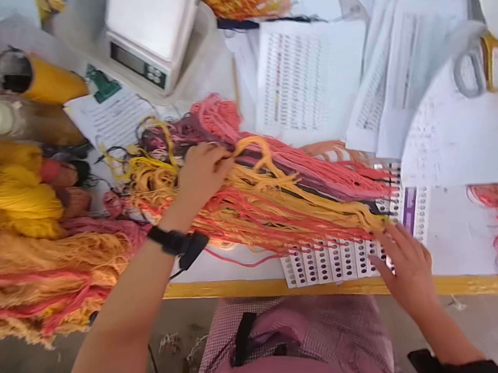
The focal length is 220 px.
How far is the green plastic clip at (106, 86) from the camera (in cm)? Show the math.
Endpoints: (87, 64), (111, 96)
Actual span ≈ 8.9 cm
Apparent span = √((111 - 87)² + (96 - 64)²) = 40 px
Depth = focal length × actual span / apparent span = 220 × 8.9 / 40 = 49.0 cm
